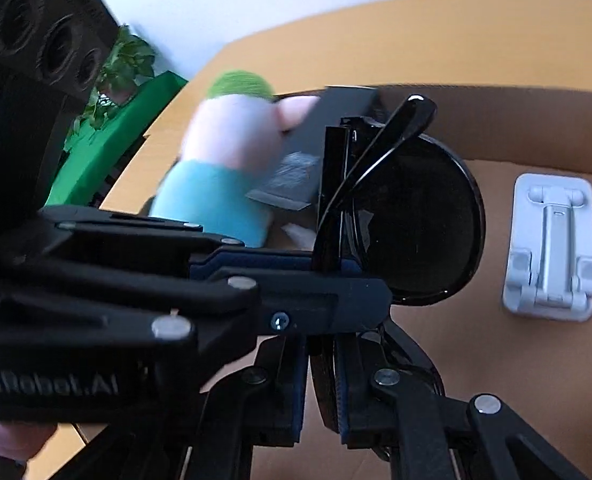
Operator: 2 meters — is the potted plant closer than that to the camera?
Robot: yep
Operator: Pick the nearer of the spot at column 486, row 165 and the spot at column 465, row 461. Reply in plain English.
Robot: I'd say the spot at column 465, row 461.
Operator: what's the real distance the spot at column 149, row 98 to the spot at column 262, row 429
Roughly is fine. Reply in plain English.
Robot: The distance is about 1.25 meters.
